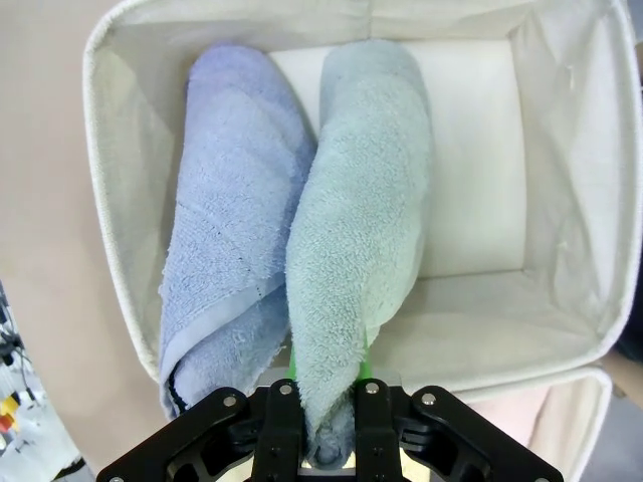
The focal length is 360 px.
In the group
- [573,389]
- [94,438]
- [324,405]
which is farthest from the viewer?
[94,438]

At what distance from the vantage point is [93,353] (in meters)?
0.364

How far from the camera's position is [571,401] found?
0.209 meters

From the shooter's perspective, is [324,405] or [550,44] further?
[550,44]

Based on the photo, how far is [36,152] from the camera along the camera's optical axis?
11.83 inches

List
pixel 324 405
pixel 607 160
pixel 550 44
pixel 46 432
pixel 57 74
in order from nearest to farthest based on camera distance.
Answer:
pixel 324 405 → pixel 607 160 → pixel 550 44 → pixel 57 74 → pixel 46 432

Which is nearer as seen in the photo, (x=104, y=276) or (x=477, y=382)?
(x=477, y=382)

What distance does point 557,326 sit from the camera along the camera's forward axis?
196 mm

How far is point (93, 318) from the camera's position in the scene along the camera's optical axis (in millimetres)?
348

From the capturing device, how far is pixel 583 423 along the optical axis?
0.623ft

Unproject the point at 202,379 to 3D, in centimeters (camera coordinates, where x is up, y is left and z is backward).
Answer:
(-5.1, 4.7, -13.2)

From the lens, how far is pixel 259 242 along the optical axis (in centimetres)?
16.4

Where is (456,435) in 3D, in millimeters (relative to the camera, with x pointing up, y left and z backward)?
(-49, -36, -83)

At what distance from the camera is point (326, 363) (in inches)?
4.29

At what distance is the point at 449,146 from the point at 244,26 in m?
0.174

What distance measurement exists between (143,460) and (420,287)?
0.248m

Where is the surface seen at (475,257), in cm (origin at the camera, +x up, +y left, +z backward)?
(-0.7, -12.9, -28.7)

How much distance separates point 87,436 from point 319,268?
0.535 meters

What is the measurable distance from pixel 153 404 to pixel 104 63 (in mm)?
371

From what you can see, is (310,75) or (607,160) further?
(310,75)

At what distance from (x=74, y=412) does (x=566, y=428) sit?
0.591 metres

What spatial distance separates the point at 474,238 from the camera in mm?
283

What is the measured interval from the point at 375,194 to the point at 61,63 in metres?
0.359
